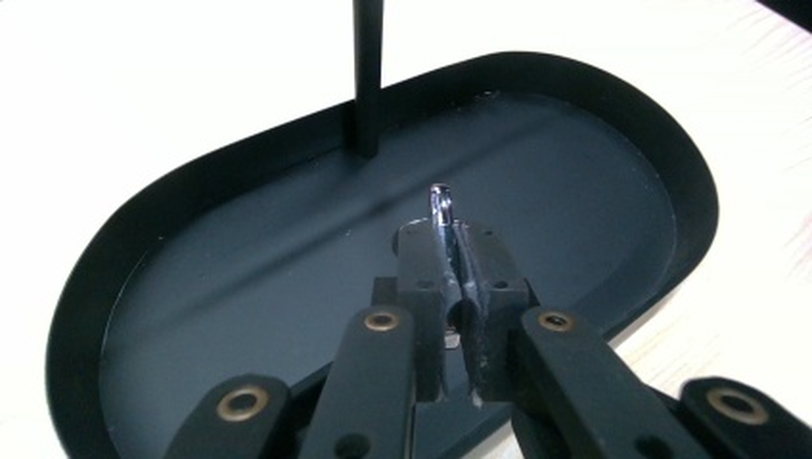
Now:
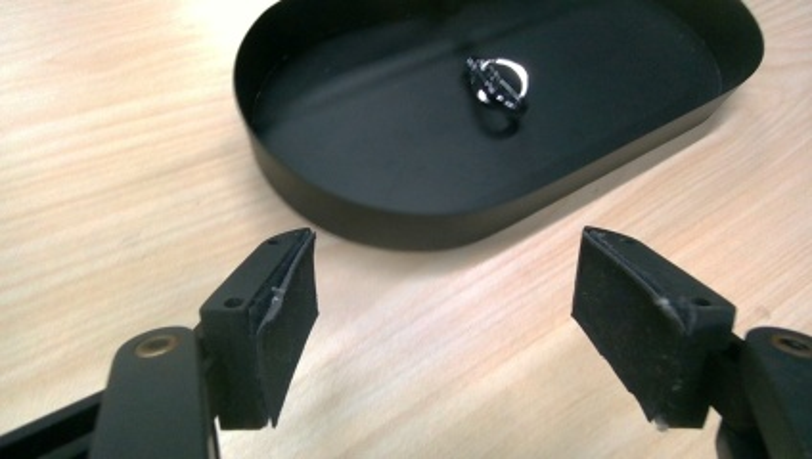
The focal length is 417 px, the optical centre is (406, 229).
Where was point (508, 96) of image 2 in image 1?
hidden
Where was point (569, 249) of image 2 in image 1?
out of view
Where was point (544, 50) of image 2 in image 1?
[475, 203]
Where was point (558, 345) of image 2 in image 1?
out of view
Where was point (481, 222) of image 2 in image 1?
out of view
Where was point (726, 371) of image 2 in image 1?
on the gripper
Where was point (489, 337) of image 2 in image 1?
out of view
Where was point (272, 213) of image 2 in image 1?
out of view
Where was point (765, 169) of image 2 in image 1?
[725, 356]
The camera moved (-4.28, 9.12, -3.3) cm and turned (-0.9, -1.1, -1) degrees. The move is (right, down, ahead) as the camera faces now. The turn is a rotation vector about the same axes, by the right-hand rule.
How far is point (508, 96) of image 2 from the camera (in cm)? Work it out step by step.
Match in image 1: hidden, so can't triangulate
Estimated depth ~ 21.0 cm
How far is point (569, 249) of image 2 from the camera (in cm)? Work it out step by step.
Match in image 1: out of view, so can't triangulate
Estimated depth ~ 18.2 cm
